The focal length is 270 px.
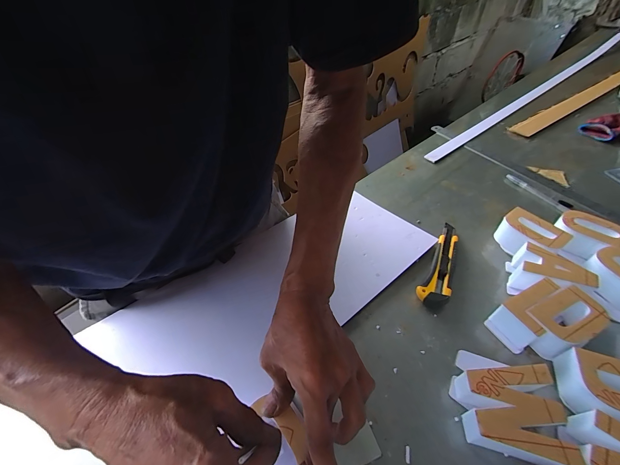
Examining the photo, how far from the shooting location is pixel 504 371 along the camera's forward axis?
28.4 cm

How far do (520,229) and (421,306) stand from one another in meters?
0.198

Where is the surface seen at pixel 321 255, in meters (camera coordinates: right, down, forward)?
(0.012, 0.023, 0.281)

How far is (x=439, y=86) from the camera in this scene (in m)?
1.847

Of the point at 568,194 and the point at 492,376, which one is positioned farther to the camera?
the point at 568,194

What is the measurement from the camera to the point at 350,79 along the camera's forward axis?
0.271 meters

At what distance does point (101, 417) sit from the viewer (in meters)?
0.172

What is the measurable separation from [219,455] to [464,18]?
2.220 meters

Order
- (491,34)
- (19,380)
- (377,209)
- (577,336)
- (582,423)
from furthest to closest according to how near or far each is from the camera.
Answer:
1. (491,34)
2. (377,209)
3. (577,336)
4. (582,423)
5. (19,380)

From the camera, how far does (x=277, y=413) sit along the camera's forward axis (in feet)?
0.866

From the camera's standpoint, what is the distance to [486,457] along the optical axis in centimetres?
27.4

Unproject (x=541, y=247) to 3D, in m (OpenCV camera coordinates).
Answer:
(0.326, 0.021, 0.380)

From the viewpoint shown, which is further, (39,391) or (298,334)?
(298,334)

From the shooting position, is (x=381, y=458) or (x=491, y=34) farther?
(x=491, y=34)

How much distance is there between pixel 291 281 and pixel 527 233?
37.3cm

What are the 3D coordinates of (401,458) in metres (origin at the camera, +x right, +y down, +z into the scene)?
(0.094, 0.230, 0.278)

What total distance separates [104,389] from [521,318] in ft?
1.340

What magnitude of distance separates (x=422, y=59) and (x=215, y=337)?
1.828m

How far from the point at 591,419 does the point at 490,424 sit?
0.103 m

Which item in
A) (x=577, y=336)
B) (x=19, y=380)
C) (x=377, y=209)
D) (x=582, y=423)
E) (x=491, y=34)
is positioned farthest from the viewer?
(x=491, y=34)

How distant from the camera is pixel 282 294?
27.4cm

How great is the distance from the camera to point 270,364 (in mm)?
259

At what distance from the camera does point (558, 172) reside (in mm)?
539
